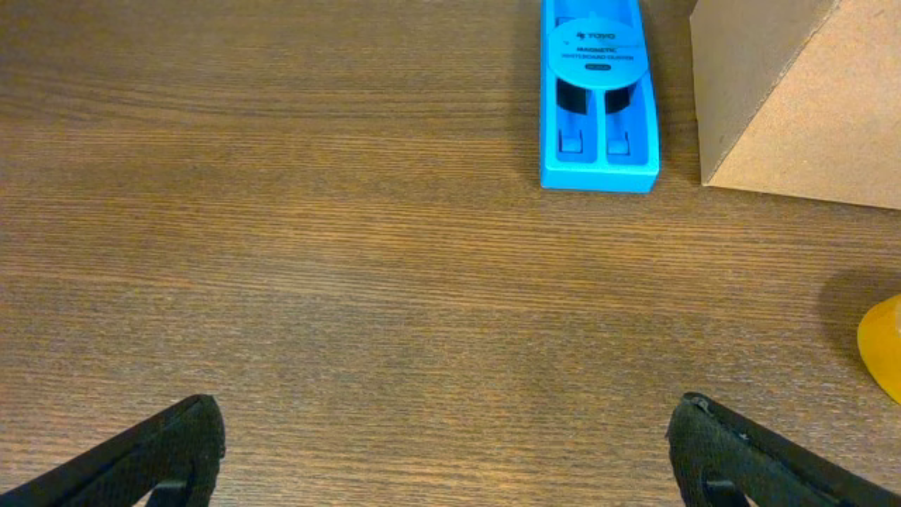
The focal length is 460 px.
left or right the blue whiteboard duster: Right.
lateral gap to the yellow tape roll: Right by 16.4 cm.
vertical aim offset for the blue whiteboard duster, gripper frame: Up by 4.0 cm.
